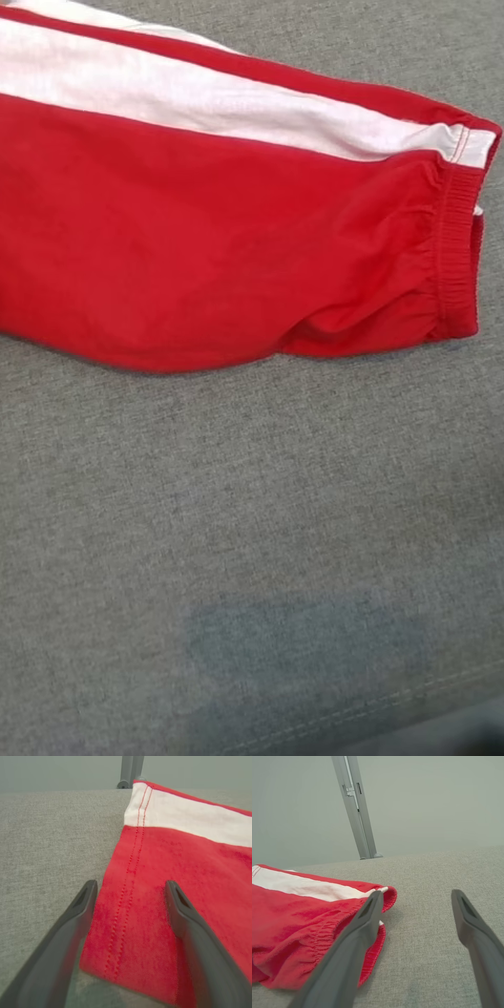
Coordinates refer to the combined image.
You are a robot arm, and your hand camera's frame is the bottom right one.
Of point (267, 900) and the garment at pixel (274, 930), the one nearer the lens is the garment at pixel (274, 930).
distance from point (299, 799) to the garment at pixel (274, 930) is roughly 58 cm
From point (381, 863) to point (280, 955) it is 25 cm.
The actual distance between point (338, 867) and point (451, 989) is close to 31 cm.
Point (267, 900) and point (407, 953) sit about 19 cm from each other.
